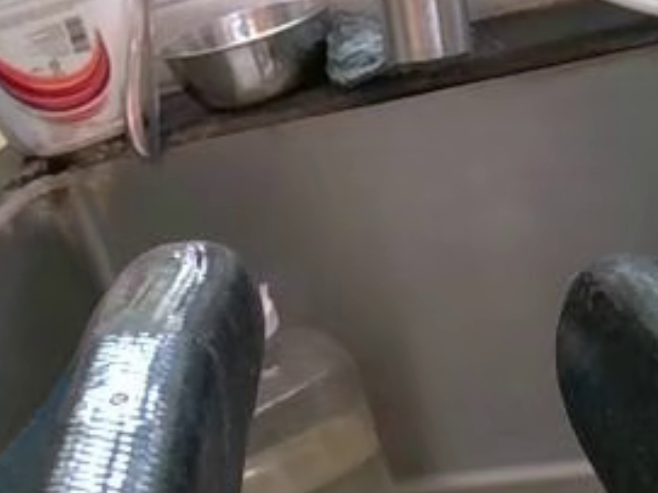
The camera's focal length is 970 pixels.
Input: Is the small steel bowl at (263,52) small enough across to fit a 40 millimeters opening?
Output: nope
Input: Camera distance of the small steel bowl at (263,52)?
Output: 0.428 meters
